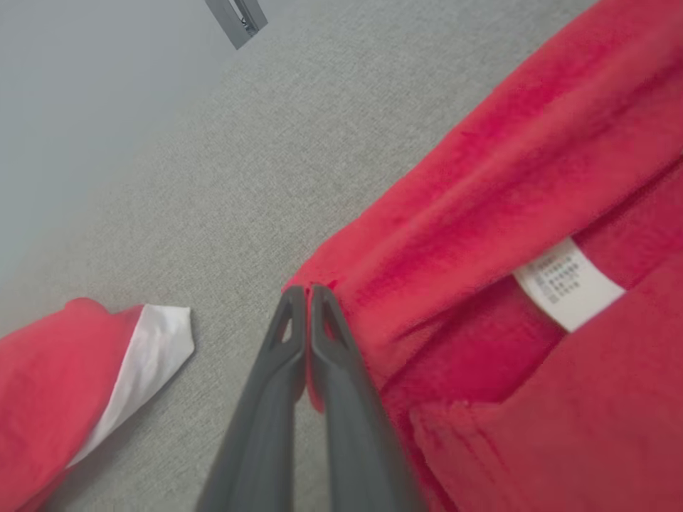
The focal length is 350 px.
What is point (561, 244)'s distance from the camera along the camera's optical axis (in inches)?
4.52

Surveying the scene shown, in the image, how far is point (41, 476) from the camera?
0.117 m

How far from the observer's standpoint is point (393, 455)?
57mm

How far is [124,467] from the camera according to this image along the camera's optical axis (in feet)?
0.458

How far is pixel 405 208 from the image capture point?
5.29 inches

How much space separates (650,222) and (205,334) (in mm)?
171

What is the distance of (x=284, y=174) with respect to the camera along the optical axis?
0.184m

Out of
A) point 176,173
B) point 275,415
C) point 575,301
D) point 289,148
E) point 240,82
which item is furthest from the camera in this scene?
point 240,82

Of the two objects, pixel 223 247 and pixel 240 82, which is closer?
pixel 223 247

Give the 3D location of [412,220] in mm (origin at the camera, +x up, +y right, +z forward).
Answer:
(12, 25, 128)

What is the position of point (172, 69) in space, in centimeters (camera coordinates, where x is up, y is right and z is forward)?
(28.0, -25.2, 50.9)

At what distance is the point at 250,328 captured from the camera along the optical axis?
149mm

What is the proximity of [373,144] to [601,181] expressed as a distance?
91mm

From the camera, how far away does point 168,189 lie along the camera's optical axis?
8.88 inches

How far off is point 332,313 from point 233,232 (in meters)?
0.105

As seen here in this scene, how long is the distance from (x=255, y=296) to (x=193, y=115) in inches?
7.47

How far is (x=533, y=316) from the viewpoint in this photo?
11.1cm

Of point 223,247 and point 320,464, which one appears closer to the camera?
point 320,464

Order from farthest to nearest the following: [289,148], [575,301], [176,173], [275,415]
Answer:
1. [176,173]
2. [289,148]
3. [575,301]
4. [275,415]

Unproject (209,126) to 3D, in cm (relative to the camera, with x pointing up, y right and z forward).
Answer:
(9.2, -9.4, 24.5)

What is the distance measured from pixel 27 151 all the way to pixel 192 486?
0.570 m

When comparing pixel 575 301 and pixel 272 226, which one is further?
pixel 272 226

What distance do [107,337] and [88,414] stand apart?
3.0 centimetres
